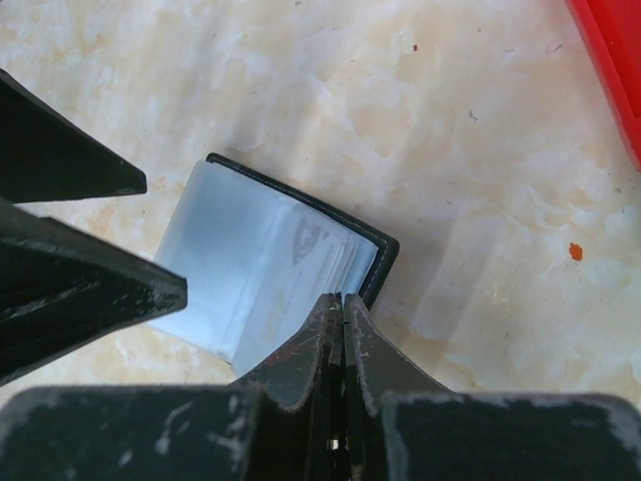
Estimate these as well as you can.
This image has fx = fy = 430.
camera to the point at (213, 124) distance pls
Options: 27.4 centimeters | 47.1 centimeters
27.4 centimeters

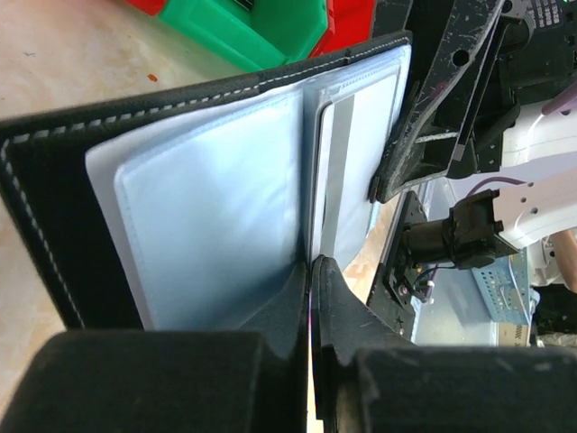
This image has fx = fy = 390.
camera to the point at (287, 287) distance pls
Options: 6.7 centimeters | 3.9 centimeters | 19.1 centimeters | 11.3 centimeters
11.3 centimeters

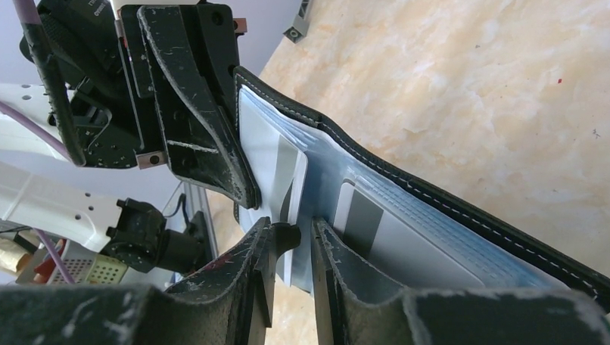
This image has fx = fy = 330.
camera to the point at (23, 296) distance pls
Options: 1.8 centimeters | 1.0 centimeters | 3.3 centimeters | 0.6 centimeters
3.3 centimeters

